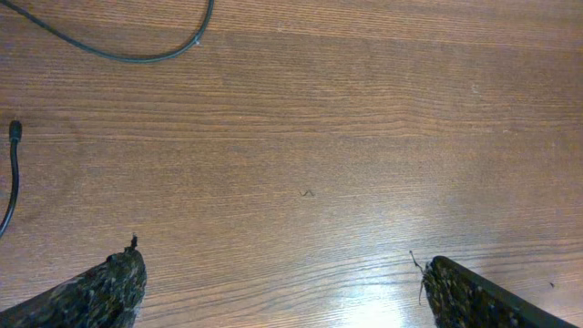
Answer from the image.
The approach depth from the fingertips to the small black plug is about 6.2in.
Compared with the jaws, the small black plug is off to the left.
